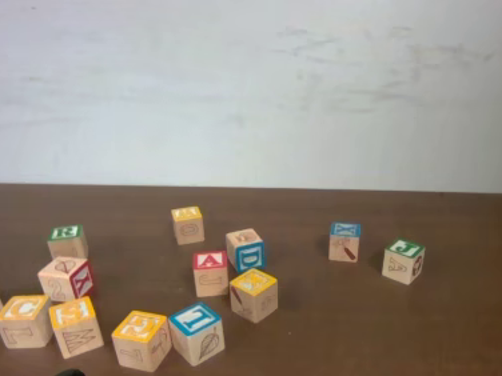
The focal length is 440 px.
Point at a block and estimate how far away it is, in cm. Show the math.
Location: (142, 332)
Edge pixels: (112, 336), (171, 346)
Span in pixels = √((171 − 112)² + (346 − 336)²) = 60 px
Physical span ≈ 4.4 cm
Depth = focal length × physical span ÷ span in pixels = 440 × 4.4 ÷ 60 = 32.3 cm
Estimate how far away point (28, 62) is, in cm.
55.2
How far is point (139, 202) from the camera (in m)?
0.59
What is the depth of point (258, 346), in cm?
35.0
